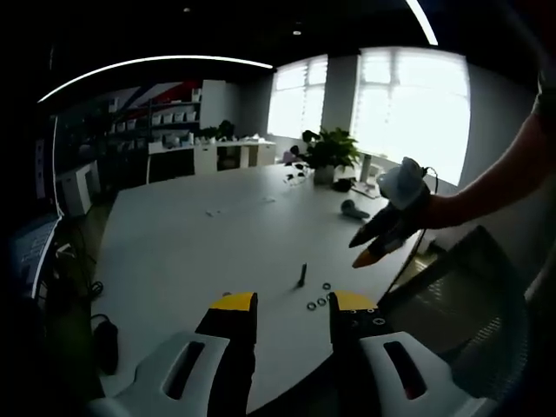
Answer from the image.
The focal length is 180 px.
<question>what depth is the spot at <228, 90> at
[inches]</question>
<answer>Roughly 188 in.</answer>
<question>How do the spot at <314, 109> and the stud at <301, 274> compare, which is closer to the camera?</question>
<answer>The stud at <301, 274>.</answer>
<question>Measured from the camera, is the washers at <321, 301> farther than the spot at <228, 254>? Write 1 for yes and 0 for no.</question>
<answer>0</answer>
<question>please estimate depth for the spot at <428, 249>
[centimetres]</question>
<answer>Roughly 184 cm.</answer>
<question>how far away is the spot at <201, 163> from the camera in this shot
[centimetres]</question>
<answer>Roughly 279 cm.</answer>
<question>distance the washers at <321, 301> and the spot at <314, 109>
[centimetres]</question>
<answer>Roughly 369 cm.</answer>
